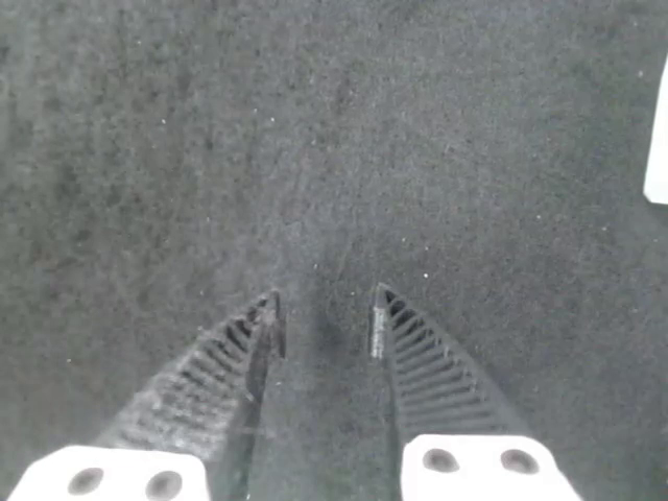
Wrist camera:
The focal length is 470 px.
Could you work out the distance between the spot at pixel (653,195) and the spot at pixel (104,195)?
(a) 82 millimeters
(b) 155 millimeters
(b) 155 millimeters
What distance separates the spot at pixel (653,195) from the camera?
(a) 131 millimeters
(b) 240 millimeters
(a) 131 millimeters
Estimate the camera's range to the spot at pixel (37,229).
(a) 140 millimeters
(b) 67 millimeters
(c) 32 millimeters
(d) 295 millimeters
(a) 140 millimeters
